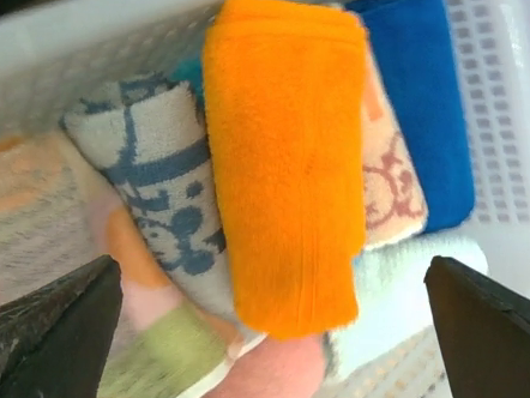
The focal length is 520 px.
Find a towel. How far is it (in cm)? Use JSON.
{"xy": [285, 48], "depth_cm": 19.2}
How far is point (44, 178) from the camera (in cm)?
19.0
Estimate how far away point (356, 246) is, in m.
0.233
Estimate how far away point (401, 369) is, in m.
0.314
